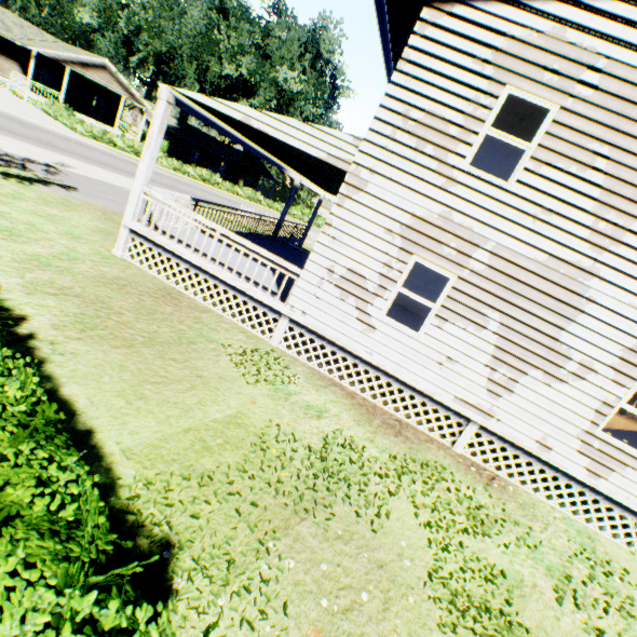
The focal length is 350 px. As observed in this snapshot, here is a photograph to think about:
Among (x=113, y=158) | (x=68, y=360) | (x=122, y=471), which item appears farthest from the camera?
(x=113, y=158)

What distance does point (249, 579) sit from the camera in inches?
138

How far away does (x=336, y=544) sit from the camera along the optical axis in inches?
170

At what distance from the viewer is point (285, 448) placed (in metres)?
5.49

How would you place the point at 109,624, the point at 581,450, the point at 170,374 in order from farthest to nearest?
1. the point at 581,450
2. the point at 170,374
3. the point at 109,624

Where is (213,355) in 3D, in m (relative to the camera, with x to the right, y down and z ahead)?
(-2.13, 0.75, 7.03)

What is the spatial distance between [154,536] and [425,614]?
125 inches

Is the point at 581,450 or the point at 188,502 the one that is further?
the point at 581,450

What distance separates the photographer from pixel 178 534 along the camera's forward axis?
359cm

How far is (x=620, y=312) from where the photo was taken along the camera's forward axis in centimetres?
663

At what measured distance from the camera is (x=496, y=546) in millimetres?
5613

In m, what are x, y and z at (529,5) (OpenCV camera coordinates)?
(3.81, -5.63, 6.15)

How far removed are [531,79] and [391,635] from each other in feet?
28.9

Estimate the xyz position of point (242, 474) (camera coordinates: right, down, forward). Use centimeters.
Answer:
(-100, 206, 459)

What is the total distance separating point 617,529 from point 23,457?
1051cm

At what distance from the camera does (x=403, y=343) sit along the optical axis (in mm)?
7860

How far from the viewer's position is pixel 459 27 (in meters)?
6.48

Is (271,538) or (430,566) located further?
(430,566)

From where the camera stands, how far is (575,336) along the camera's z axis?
272 inches

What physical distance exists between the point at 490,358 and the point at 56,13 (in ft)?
312

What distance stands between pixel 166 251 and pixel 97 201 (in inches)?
266

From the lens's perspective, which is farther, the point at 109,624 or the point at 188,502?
the point at 188,502

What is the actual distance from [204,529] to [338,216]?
6.28 metres
